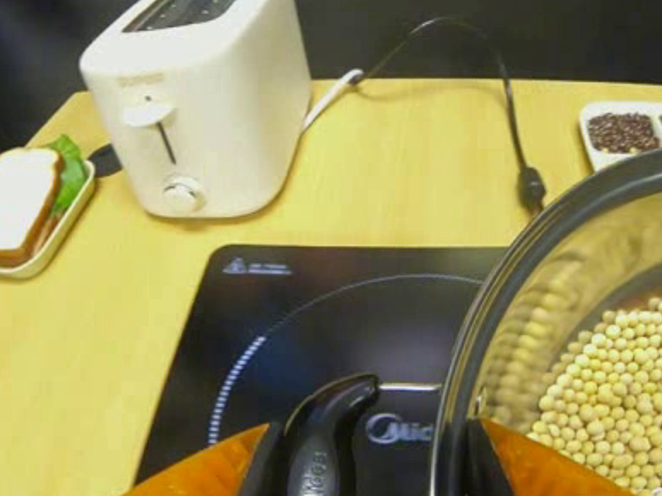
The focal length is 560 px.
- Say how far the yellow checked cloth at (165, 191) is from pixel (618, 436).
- I can't tell, because I don't see any yellow checked cloth.
- Tell me the distance from the viewpoint to the cooktop at (310, 325).
- The depth is 28.6 centimeters.
- ok so pixel (414, 47) and pixel (310, 236), which one is further away from the camera in this shot
- That would be pixel (414, 47).
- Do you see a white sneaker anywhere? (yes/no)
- no
